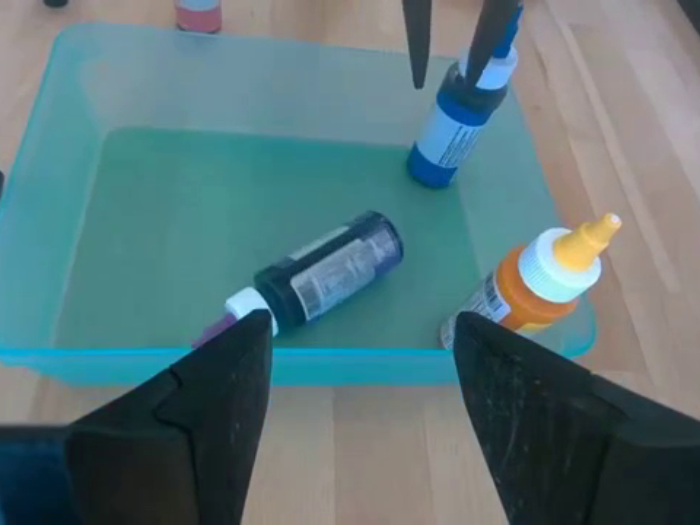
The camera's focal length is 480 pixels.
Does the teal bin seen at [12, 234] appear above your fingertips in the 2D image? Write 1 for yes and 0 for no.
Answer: 1.
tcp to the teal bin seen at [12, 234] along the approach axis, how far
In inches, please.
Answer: About 3.7in.
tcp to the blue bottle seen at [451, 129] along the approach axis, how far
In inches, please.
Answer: About 7.5in.
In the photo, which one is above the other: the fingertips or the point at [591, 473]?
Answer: In the photo, the fingertips are above the point at [591, 473].
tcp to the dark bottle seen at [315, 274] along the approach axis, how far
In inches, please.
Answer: About 5.1in.
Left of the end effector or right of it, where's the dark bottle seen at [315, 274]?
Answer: Left, as far as I can tell.
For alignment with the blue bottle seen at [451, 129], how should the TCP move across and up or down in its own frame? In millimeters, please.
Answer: Shift 67mm to the right and 31mm up.
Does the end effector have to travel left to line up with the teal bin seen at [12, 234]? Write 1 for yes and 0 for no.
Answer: 1
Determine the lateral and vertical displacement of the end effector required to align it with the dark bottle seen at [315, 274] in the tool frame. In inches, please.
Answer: Move the gripper 0.5in to the left and 1.4in down.
